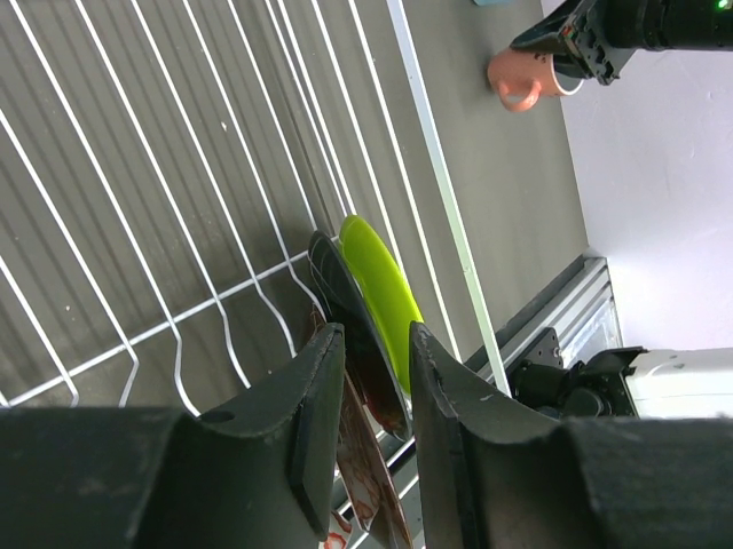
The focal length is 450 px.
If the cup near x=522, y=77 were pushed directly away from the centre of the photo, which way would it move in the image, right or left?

right

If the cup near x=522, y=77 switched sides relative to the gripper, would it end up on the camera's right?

no

